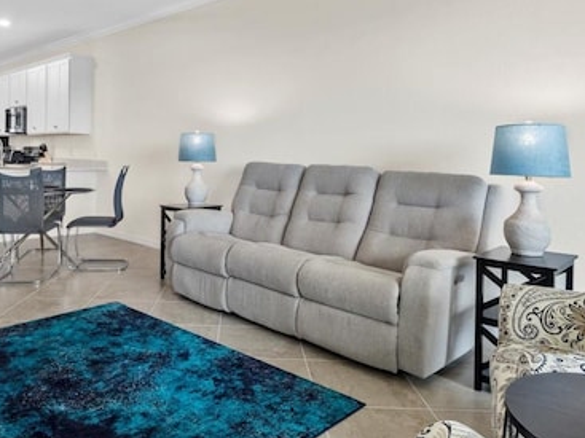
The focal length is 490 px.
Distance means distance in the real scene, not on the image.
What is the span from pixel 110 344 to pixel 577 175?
2787 mm

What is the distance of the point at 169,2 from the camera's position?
190 inches

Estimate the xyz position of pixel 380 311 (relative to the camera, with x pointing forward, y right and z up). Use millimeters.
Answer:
(2613, 424, -451)

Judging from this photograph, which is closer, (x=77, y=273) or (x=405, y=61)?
(x=405, y=61)

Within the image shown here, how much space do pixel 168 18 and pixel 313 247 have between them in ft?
10.5

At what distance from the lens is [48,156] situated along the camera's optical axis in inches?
275

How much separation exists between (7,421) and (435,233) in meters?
2.39

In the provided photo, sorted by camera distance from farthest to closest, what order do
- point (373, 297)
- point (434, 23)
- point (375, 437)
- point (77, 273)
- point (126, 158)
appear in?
point (126, 158) > point (77, 273) > point (434, 23) > point (373, 297) > point (375, 437)

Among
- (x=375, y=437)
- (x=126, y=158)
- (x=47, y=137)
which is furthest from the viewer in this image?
(x=47, y=137)

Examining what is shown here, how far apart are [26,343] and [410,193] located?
2.49 m

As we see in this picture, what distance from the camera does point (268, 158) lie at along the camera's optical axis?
14.2 feet

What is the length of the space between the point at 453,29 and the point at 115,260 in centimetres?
366

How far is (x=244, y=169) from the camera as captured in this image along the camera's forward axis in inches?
165

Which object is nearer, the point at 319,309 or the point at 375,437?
the point at 375,437

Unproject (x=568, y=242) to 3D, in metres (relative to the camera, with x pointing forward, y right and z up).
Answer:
(2.98, 1.51, -0.11)

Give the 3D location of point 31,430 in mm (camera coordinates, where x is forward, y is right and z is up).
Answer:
(1963, -1059, -850)

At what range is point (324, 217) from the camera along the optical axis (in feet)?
11.5

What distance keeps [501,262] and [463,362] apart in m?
0.77

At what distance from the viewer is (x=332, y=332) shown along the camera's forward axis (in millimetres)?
2828

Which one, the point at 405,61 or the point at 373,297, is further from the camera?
the point at 405,61

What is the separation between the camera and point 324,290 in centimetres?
280

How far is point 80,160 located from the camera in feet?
21.3

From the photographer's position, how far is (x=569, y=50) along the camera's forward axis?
9.34 ft
